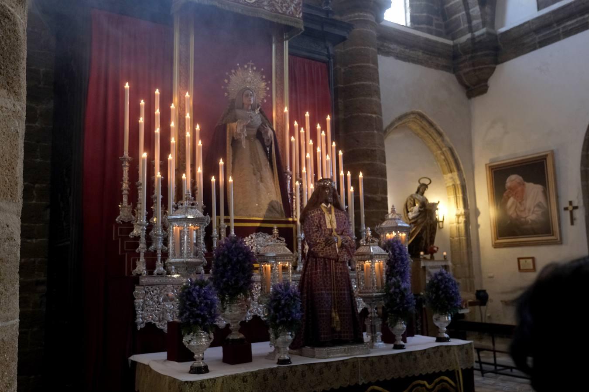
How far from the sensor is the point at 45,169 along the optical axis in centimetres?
746

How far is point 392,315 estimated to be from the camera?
5203 millimetres

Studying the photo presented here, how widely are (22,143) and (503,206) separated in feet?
38.5

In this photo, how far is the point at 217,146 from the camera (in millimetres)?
7184

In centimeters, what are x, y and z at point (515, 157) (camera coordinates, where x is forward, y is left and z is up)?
(1191, -467, 82)

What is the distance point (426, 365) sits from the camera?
5090 millimetres

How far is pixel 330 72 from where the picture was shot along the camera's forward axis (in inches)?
366

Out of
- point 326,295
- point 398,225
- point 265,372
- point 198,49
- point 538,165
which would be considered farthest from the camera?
point 538,165

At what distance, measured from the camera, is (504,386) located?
728cm

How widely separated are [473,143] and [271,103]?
6621 mm

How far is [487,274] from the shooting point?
1237 centimetres

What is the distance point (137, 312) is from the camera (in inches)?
206

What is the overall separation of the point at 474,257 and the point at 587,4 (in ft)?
18.1

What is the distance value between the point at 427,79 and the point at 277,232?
8247 mm

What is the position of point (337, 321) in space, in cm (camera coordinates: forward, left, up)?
(495, -38, -110)

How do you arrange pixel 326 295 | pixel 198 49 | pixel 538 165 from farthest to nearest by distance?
pixel 538 165, pixel 198 49, pixel 326 295

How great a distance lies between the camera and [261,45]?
8.00 meters

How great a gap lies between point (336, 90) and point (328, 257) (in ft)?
17.7

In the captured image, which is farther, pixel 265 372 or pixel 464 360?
pixel 464 360

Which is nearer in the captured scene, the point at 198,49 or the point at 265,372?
the point at 265,372

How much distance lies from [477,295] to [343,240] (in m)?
6.72

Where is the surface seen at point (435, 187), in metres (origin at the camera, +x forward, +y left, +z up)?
(12.66, -3.17, 0.18)

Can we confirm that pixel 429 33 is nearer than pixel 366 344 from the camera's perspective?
No
